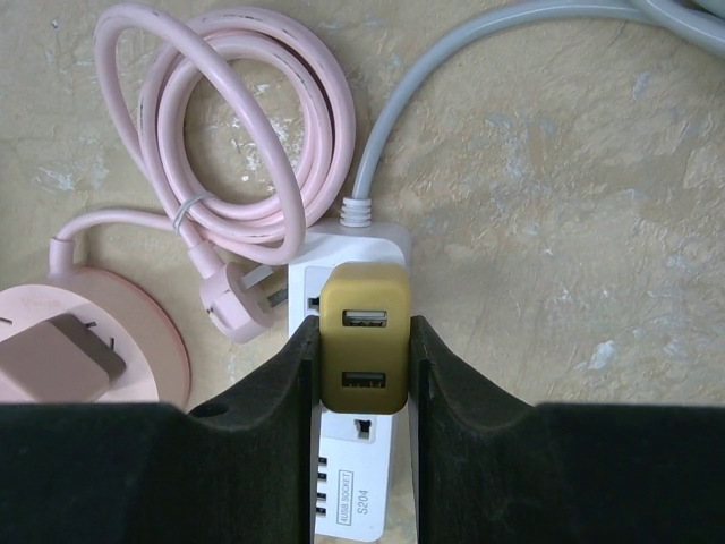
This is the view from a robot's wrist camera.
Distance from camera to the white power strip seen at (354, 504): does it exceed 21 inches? no
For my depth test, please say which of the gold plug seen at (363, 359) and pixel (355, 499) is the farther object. pixel (355, 499)
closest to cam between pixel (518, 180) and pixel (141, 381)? pixel (518, 180)
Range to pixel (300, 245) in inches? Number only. 6.5
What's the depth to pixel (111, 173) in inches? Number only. 8.6
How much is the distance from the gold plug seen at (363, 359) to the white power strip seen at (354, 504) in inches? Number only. 5.0
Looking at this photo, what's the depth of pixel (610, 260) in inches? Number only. 7.6
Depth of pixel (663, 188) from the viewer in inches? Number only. 7.1
